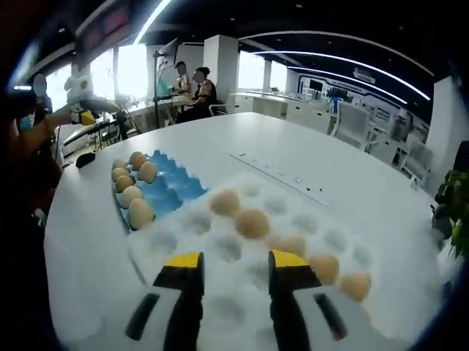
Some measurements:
How do the blue egg tray and the power strip compare, which is closer to the camera?
Answer:
blue egg tray
Camera distance of the tan egg at (225, 201)? (Unit: mm) No need to be exact.
Answer:
202
Estimate, in the real 3D scene, the distance from the tan egg at (225, 201) to the power strip at (294, 182). (Unit: mm) No need to be exact.
Answer:
188
Can I get the width of the tan egg at (225, 201)? (Unit: mm) No need to be exact.
Answer:
39
